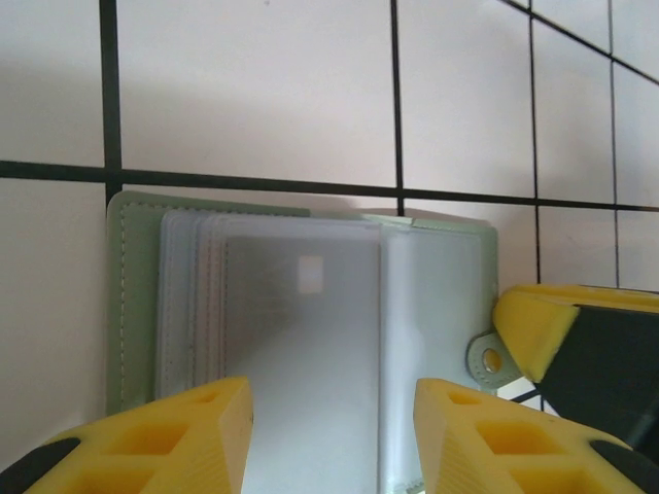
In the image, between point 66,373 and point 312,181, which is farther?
point 312,181

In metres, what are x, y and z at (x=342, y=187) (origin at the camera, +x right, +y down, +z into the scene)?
(0.005, -0.021, 0.142)

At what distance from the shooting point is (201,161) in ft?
0.376

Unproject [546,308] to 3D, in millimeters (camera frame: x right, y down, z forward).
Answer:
(83, 22, 153)

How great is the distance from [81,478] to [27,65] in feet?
0.292

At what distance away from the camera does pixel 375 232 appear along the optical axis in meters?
0.139

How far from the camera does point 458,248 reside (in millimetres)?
170

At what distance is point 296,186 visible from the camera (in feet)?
0.432

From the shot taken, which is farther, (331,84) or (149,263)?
(331,84)

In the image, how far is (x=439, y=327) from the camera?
0.159 meters

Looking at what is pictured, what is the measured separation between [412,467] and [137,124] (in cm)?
14.4

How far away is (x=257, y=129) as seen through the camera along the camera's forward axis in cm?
12.4

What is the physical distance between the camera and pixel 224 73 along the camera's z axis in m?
0.119

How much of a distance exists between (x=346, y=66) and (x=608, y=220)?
0.218m

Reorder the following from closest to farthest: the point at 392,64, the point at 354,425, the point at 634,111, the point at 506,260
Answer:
the point at 354,425 → the point at 392,64 → the point at 506,260 → the point at 634,111

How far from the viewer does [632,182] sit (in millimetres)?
287

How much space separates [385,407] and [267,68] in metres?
0.119
